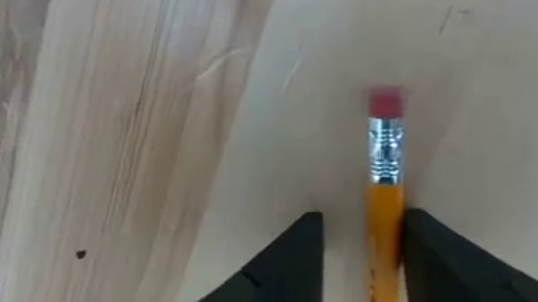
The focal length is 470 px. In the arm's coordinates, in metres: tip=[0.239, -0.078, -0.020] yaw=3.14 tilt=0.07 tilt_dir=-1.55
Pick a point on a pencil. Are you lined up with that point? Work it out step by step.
Pencil: pixel (384, 266)
Where the gripper would land: (366, 235)
Offset right in the picture ≈ 0.004 m
Offset up in the picture ≈ -0.004 m
Picture right, in the arm's axes = (cos(yaw), sin(yaw)) = (cos(3.14), sin(3.14)) = (-1.000, 0.002)
Picture up, in the arm's axes = (-sin(yaw), cos(yaw)) = (-0.002, -1.000)
Move = offset right × picture right + offset up × picture up = 0.004 × (-1.000, 0.002) + (-0.004) × (-0.002, -1.000) = (-0.004, 0.004) m
Goal = tip + move = (0.239, -0.078) + (-0.004, 0.004) = (0.235, -0.074) m
Distance to move = √((-0.004)² + 0.004²) = 0.006 m
Lined up (within 0.02 m)? 0.006 < 0.02, so yes
